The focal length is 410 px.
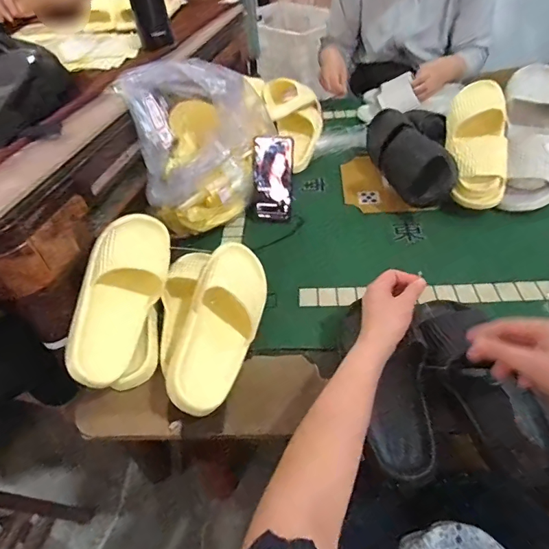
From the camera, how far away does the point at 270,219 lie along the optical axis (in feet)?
2.721

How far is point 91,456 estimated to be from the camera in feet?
3.386

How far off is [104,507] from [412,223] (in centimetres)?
94.1

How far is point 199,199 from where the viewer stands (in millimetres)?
748

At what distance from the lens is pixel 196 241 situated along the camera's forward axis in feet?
2.692

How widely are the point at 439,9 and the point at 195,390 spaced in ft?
4.412

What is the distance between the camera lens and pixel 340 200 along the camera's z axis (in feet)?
2.899

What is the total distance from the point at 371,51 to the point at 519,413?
128.1 centimetres

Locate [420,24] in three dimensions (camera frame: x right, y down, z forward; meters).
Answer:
(0.458, -0.785, 1.297)

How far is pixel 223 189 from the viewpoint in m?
0.750

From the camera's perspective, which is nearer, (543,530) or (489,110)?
(543,530)

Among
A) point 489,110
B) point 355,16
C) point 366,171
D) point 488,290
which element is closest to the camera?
point 488,290

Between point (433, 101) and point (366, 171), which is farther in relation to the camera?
point (433, 101)

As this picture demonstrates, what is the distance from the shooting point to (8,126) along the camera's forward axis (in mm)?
569

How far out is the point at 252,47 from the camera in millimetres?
1561

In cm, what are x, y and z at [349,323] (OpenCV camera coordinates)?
(10.5, 6.8, 57.6)

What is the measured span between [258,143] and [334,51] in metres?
0.546

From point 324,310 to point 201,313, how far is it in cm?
19.7

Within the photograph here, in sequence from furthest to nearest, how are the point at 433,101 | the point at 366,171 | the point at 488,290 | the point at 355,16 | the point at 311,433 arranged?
the point at 355,16 → the point at 433,101 → the point at 366,171 → the point at 488,290 → the point at 311,433

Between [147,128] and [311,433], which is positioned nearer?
[311,433]

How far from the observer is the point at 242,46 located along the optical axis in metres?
1.097

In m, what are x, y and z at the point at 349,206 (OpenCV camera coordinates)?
(0.158, -0.144, 0.869)

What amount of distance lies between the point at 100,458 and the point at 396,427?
0.844m
